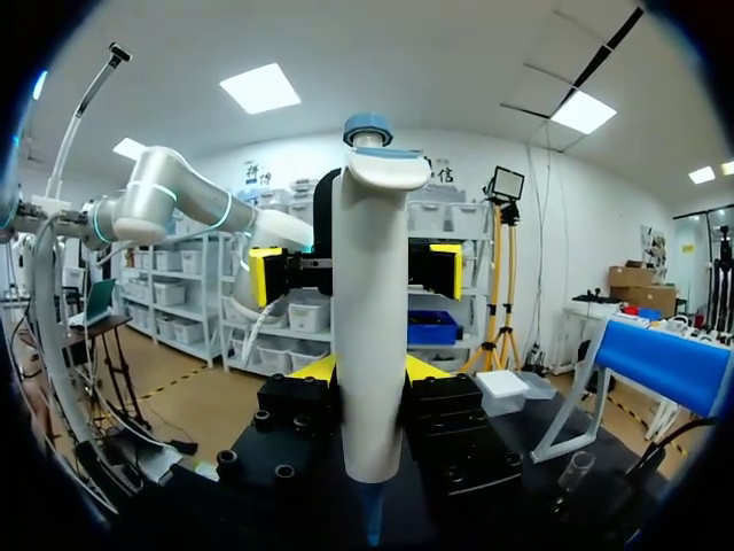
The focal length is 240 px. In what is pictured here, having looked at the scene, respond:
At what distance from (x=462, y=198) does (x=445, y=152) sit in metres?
0.54

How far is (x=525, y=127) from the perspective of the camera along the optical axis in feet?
6.20

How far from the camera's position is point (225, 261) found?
2173 mm

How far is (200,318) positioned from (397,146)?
107.92 inches

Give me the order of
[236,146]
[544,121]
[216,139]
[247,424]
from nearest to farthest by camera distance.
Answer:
[247,424]
[544,121]
[216,139]
[236,146]

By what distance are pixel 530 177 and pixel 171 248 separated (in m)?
4.68

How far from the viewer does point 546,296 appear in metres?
2.13

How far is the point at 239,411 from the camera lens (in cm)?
136.9

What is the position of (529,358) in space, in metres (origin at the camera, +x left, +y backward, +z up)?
(-1.694, -2.073, -0.978)

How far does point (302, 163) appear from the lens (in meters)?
2.43

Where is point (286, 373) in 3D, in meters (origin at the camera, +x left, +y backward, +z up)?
(0.750, -1.881, -0.923)

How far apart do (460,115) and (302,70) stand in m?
1.55

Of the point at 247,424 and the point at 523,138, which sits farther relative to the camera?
the point at 523,138

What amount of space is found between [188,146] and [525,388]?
3881 mm

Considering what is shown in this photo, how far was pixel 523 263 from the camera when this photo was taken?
216.7 cm

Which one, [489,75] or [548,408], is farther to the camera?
[489,75]

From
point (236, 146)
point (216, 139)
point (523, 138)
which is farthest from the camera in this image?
point (236, 146)

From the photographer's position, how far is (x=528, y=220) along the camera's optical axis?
216.8cm

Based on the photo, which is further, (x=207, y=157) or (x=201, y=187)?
(x=207, y=157)

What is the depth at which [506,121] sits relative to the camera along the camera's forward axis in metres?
1.87

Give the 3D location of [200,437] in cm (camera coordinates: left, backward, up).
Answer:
(108.3, -94.2, -107.2)

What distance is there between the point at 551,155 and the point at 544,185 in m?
0.49

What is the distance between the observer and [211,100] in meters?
1.52
